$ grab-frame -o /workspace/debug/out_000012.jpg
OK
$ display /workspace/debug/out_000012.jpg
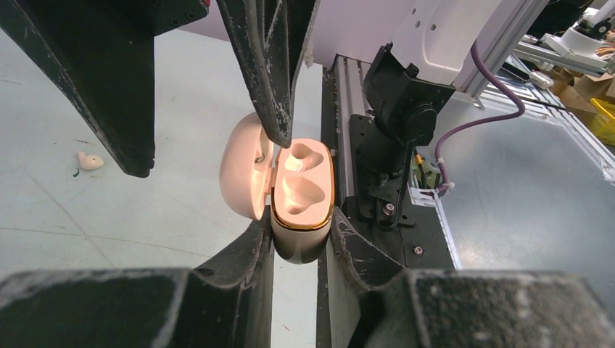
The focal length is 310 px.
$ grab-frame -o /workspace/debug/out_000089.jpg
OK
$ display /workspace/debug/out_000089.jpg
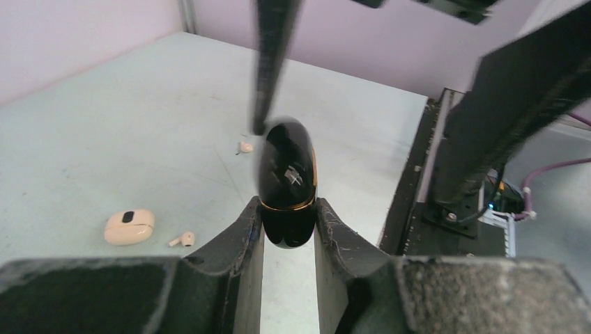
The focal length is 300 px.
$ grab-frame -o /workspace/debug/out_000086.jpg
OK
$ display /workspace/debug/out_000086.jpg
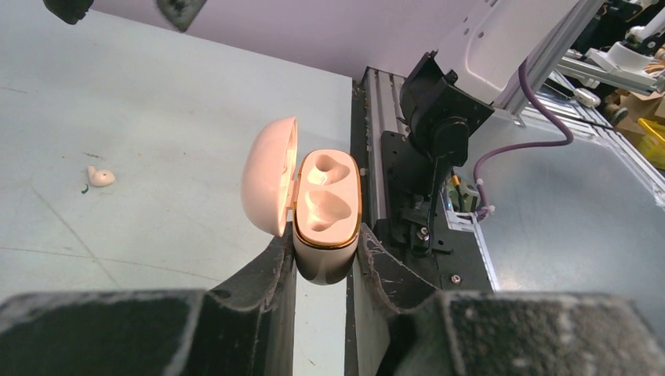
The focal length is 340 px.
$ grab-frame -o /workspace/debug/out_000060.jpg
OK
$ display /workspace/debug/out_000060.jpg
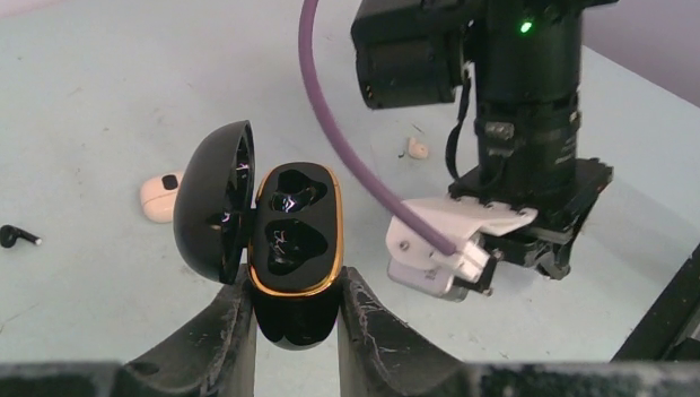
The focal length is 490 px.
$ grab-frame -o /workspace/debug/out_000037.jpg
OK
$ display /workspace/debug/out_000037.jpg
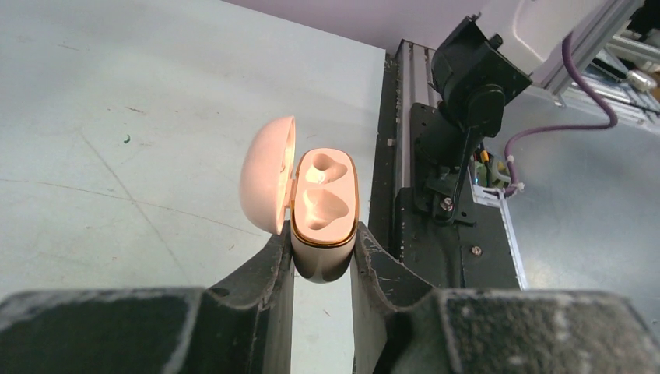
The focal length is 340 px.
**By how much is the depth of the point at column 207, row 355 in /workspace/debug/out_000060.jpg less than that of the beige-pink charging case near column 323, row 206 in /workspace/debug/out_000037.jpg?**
1.4 inches

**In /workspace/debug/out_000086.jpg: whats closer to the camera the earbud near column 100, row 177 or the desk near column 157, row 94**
the earbud

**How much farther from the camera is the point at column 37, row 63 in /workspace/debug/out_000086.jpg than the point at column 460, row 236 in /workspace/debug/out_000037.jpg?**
2.9 inches

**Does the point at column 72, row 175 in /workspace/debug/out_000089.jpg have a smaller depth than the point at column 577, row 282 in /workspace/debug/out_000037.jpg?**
no

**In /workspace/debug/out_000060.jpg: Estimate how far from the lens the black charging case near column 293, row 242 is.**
approximately 4.6 inches

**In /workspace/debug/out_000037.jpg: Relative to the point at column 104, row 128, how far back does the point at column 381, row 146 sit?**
approximately 3.7 inches

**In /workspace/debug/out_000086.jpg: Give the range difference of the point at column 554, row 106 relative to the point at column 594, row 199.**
approximately 9.2 inches

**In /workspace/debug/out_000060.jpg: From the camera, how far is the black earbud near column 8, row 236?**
approximately 14.3 inches

